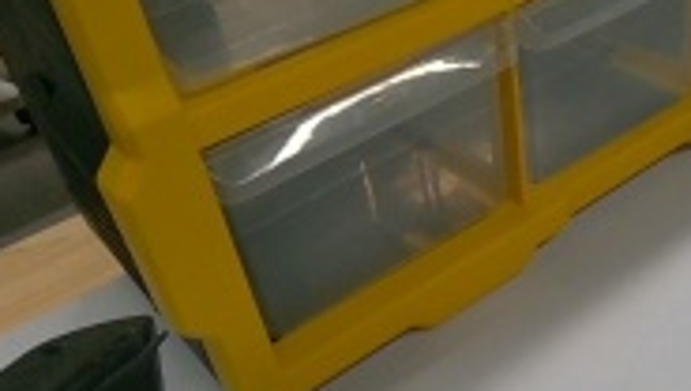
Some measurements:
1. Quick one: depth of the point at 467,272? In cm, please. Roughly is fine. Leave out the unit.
31
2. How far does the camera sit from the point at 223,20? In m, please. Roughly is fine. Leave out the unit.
0.23
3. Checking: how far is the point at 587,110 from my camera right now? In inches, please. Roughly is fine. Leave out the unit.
13
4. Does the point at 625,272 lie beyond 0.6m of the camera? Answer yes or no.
no
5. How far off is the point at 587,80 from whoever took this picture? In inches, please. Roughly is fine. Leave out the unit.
13
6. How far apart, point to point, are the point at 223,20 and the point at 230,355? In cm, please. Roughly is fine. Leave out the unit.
10
